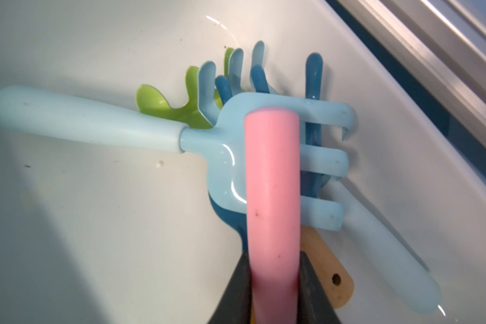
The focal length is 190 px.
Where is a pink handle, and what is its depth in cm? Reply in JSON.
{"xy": [272, 187], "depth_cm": 7.2}
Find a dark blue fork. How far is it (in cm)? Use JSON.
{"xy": [313, 84], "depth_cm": 10.9}
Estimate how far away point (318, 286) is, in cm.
7.1
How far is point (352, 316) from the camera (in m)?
0.131
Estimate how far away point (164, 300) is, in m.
0.105
